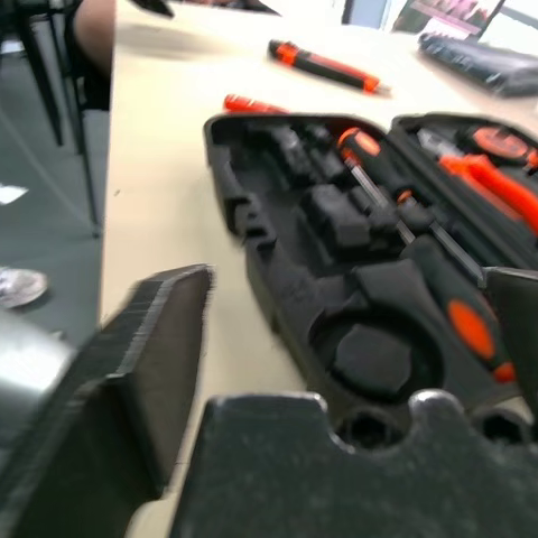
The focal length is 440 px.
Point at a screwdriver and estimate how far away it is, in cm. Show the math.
Pixel: (284, 50)
Opposite edges: (269, 46), (388, 93)
Size in the image = √((388 − 269)² + (93 − 46)²) = 128 px
Actual size ≈ 14.5 cm
Depth = focal length × actual size / size in the image = 440 × 14.5 / 128 = 49.8 cm
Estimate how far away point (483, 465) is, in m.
0.045
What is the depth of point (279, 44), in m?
0.495
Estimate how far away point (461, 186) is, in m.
0.285
